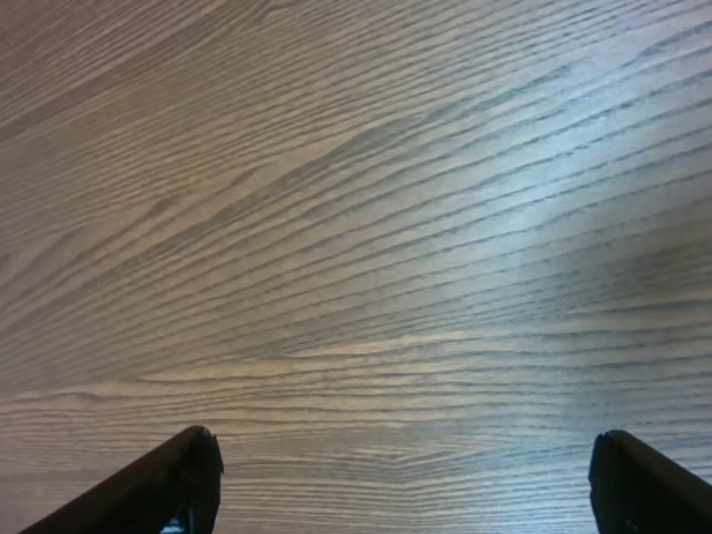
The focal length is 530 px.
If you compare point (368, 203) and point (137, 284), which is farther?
point (137, 284)

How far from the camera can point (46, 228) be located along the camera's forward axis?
0.430 m

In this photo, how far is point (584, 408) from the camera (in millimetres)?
267

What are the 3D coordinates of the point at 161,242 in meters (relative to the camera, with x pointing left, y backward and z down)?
(0.134, -0.380, -0.017)

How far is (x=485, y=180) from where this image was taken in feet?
0.886

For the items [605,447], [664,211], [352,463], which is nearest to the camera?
[605,447]

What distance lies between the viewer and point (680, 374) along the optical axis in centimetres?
24.4

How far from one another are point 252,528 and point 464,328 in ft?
0.760

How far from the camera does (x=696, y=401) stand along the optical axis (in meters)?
0.242

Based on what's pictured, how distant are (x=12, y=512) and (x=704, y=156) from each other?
25.06 inches

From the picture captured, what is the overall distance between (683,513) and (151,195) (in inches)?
14.59

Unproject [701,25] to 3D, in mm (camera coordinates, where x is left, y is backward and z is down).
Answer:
(-151, -215, -106)

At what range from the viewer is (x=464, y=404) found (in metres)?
0.298

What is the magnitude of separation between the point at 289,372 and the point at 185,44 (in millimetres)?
219

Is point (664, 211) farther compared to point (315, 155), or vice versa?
point (315, 155)

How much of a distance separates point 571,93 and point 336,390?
0.719ft

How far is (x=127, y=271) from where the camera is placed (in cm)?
40.0

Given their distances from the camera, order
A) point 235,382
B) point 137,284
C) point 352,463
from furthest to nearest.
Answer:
point 137,284, point 235,382, point 352,463

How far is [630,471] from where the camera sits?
0.249ft

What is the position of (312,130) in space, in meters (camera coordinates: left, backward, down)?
(0.025, -0.311, -0.080)

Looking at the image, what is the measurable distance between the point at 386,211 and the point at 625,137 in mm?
129

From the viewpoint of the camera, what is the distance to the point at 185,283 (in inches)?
14.82

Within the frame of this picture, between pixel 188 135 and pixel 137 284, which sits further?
pixel 137 284
